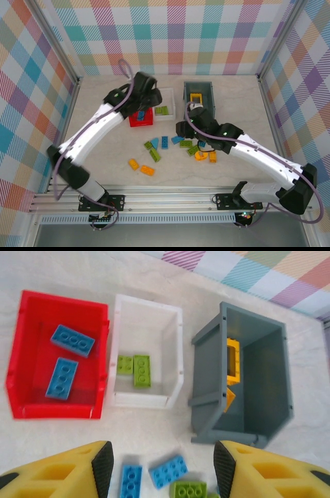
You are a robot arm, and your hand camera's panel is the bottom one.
how far away is the white container @ 178,354 from the red container @ 23,354 -> About 23.0 centimetres, straight-line.
How far does the grey container @ 206,375 lie from the point of view of this shot? -> Roughly 37.7 centimetres from the viewpoint.
depth from camera for the white container @ 178,354 -> 34.8 centimetres, roughly.
